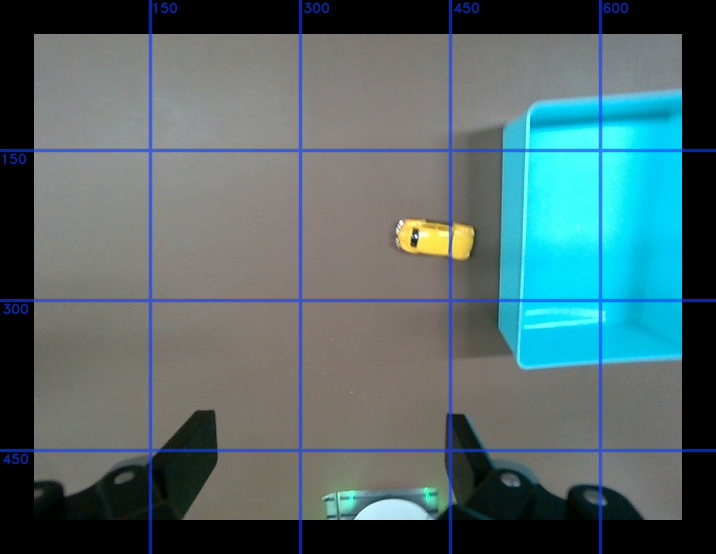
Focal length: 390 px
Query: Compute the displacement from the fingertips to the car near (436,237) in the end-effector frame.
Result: Right: 0.117 metres, then up: 0.073 metres, then forward: 0.376 metres.
